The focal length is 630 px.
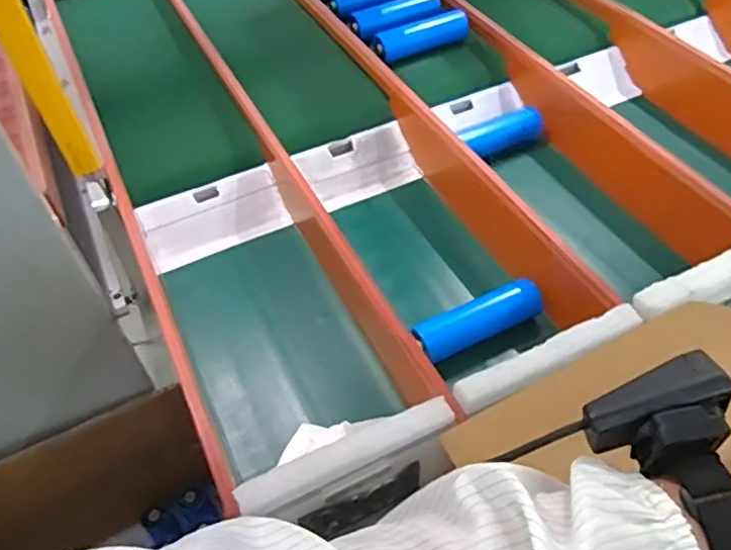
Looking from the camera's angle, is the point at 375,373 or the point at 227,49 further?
the point at 227,49

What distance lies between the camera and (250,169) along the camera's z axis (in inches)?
30.38

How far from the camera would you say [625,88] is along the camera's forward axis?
0.904 meters

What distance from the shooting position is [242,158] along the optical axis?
2.551ft

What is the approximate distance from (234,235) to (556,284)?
0.385m

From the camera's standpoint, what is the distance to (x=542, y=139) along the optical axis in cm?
81.7

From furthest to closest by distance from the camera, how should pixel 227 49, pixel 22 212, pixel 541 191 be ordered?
pixel 227 49 → pixel 541 191 → pixel 22 212

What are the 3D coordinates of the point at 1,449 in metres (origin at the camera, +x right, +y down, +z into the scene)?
(-0.386, 0.186, 0.668)

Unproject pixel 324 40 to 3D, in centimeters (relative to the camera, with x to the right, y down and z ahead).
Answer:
(-6.0, -35.1, 96.6)

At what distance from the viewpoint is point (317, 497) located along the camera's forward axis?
1.437ft

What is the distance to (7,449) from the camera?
670mm

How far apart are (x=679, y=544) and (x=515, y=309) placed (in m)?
0.355

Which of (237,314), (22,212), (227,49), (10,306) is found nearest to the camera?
(22,212)

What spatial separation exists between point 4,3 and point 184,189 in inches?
11.04

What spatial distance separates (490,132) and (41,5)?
2.733ft

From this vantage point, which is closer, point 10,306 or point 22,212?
point 22,212

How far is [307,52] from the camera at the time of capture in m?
0.950

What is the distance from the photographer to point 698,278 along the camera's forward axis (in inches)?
20.72

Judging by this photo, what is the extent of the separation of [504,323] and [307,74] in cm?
50.1

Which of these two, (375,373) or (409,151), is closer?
(375,373)

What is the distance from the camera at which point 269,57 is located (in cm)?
94.4

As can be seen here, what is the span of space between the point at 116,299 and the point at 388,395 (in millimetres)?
457

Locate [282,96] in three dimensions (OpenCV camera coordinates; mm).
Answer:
(-112, -241, 870)
